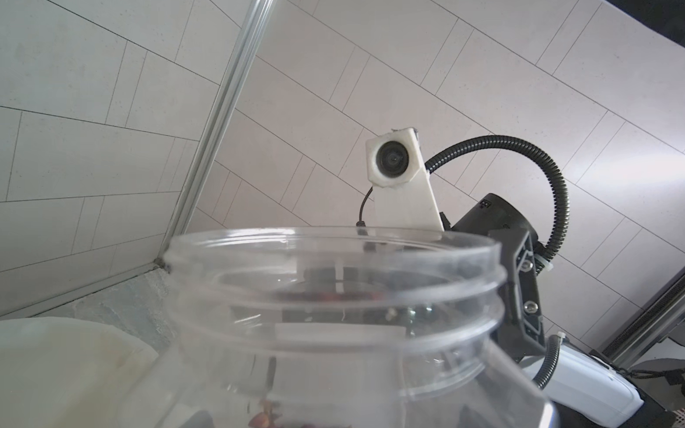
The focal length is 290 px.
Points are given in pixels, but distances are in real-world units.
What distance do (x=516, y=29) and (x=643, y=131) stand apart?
28.7 centimetres

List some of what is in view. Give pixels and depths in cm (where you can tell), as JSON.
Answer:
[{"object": "black ribbed cable", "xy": [559, 187]}, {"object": "white liner", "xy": [16, 401], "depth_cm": 18.2}, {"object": "clear jar", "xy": [336, 334]}]

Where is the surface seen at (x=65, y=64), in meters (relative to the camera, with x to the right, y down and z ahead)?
(-0.362, -0.181, 0.393)

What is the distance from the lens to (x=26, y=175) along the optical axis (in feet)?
1.340

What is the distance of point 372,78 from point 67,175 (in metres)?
0.567

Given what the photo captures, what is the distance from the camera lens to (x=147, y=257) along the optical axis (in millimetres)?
725

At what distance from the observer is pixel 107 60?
436mm

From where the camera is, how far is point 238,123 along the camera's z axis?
71.7 centimetres

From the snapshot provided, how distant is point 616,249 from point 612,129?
0.220 metres

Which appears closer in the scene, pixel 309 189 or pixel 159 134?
pixel 159 134

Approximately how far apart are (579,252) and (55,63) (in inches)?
36.18

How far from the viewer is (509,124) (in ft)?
1.994

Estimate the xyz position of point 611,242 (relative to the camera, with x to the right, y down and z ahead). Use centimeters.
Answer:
(53.6, 5.5, 59.9)

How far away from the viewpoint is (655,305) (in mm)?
592

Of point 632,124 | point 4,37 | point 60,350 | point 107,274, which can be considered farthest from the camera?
point 107,274

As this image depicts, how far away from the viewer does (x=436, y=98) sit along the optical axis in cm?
62.9

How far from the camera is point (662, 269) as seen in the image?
1.929 ft

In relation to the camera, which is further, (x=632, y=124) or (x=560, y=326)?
(x=560, y=326)
